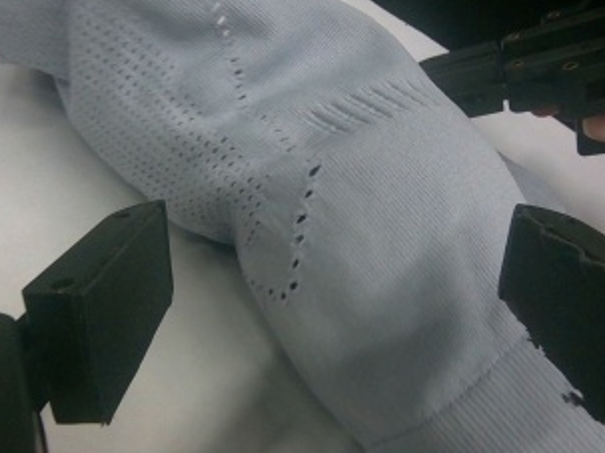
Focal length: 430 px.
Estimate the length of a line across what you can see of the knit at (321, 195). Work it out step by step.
Real span: about 9.6 cm
Opposite edges: (244, 272), (433, 86)
Span in the image = sqrt((433 - 244)^2 + (272 - 86)^2) = 265 px
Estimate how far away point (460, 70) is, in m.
0.19
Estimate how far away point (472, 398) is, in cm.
12.5
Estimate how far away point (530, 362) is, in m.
0.12
